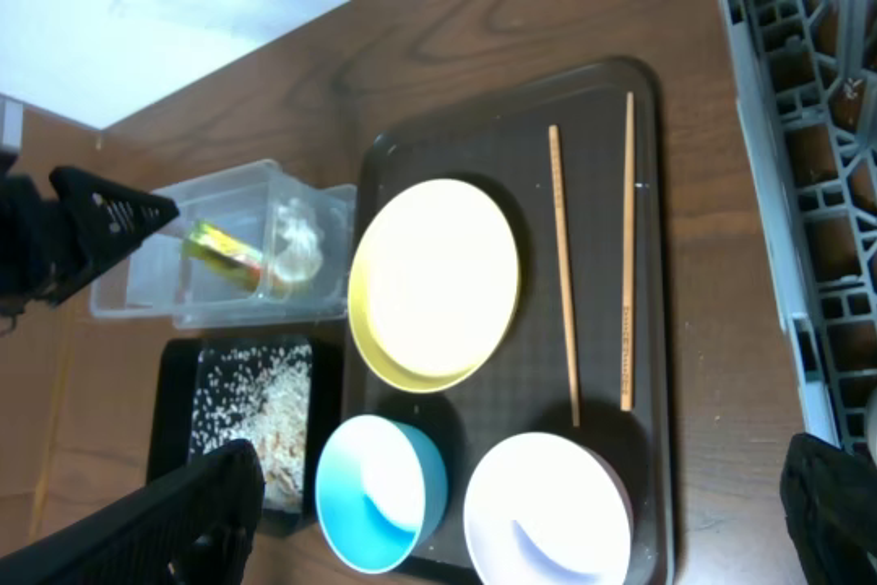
How far in the gripper's pointing direction does the chopstick at pixel column 554, row 130 lie beyond the fingertips? Roughly 375 millimetres.
How far is the light-blue bowl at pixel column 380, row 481 beyond where the jaws currently end, along the gripper axis? Roughly 273 millimetres.
In the end effector's frame, what is the left/right and up/down move toward the chopstick at pixel column 554, row 130? Right: 33 millimetres, up: 11 millimetres.
